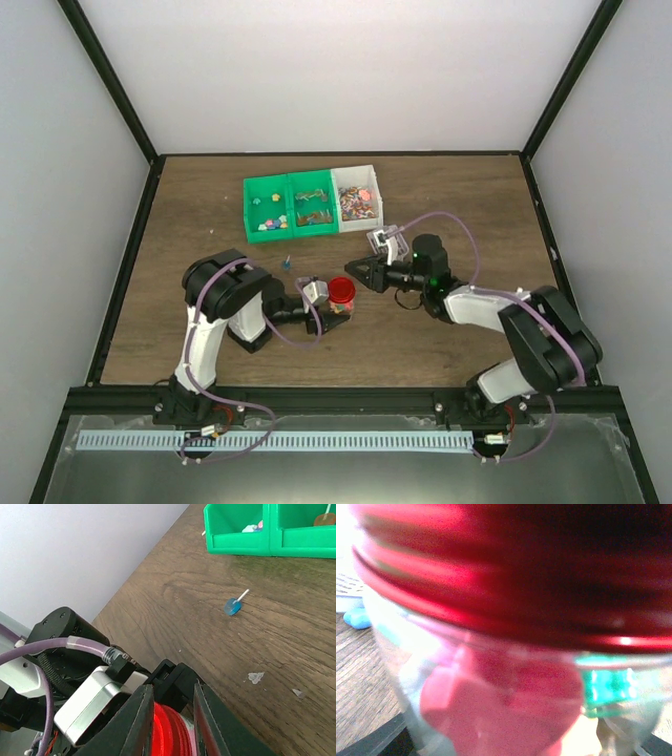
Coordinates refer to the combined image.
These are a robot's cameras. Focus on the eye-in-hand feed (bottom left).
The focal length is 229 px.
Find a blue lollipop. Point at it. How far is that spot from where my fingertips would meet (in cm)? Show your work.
Where the fingertips would meet: pixel (173, 698), depth ≈ 9.5 cm
Blue lollipop: pixel (233, 605), depth ≈ 29.0 cm
Ahead = object depth - fingertip depth = 29.0 - 9.5 = 19.5 cm
Right of the fingertips ≈ 8.0 cm
Down from the fingertips ≈ -4.7 cm
Straight-line distance = √(ahead² + right² + down²) = √(19.5² + 8.0² + (-4.7)²) = 21.6 cm
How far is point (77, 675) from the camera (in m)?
0.22
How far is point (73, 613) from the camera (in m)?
0.22
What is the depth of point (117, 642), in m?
0.47
